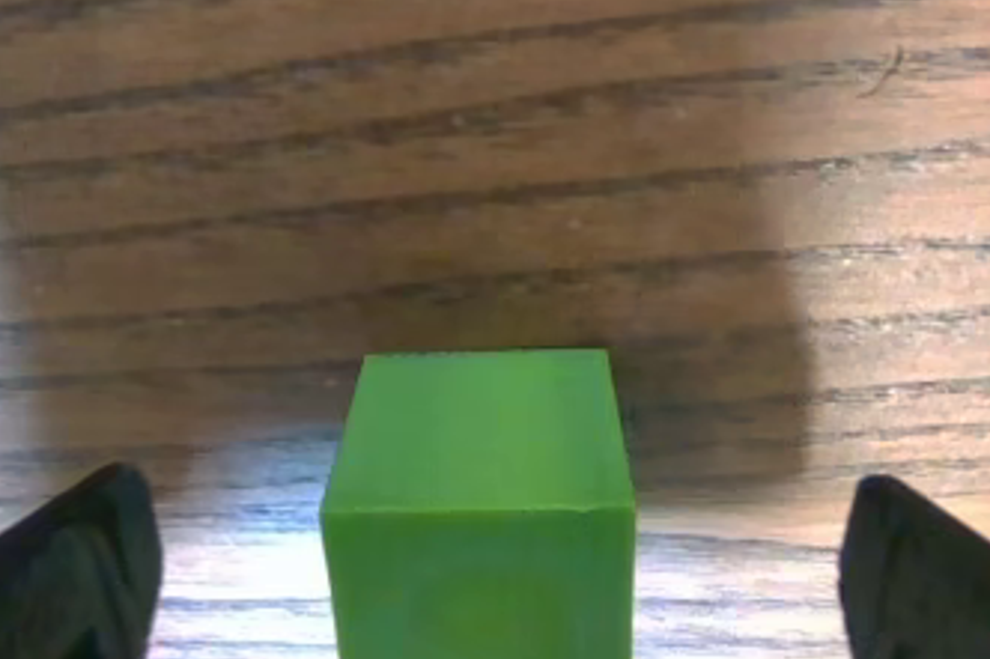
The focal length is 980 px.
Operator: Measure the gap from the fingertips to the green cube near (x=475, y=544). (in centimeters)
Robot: about 2.0 centimeters
